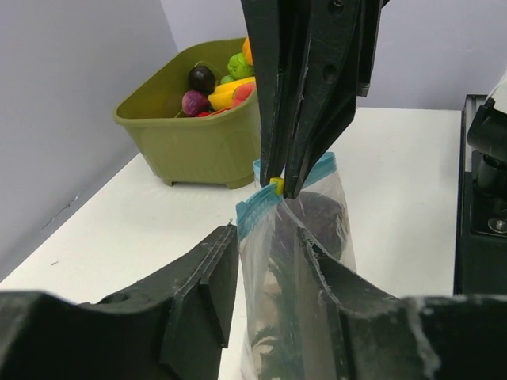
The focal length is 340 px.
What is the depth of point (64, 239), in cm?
64.6
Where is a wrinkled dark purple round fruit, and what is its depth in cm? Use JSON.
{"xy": [202, 77], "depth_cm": 82.7}
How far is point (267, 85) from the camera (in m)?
0.198
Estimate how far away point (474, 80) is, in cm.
73.6
